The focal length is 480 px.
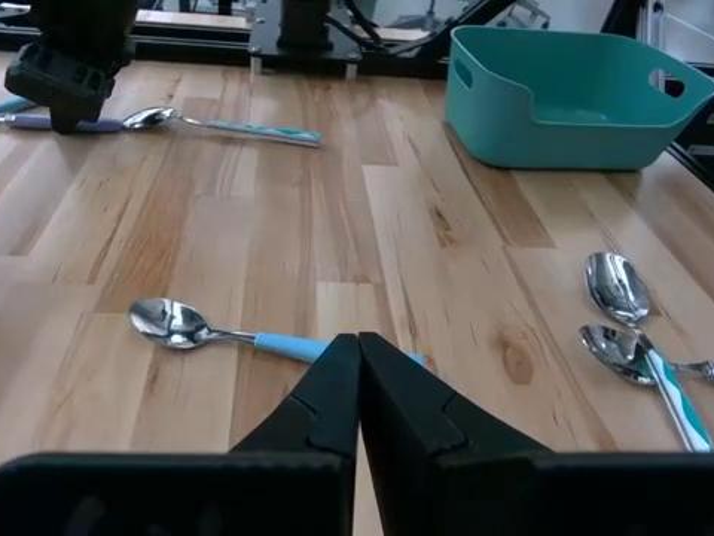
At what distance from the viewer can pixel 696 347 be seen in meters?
0.30

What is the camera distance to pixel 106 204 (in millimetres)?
327

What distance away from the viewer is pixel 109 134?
15.62 inches

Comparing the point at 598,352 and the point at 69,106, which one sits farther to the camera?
the point at 69,106

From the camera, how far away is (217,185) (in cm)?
36.3

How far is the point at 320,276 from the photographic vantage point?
11.92 inches

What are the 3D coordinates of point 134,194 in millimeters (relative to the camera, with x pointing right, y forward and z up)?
(-163, 341, 54)

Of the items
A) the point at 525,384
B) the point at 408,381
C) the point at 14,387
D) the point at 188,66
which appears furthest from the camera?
the point at 188,66

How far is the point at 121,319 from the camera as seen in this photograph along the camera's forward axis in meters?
0.26

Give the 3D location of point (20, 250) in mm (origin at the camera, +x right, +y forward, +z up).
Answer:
(-210, 282, 11)

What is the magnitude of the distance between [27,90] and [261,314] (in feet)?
0.76

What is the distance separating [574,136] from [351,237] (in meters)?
0.21

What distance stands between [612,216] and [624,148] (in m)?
0.07

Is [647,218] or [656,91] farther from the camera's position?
[656,91]

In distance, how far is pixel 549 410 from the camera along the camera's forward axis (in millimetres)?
252

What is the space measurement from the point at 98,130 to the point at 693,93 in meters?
0.51

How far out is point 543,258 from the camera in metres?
0.35
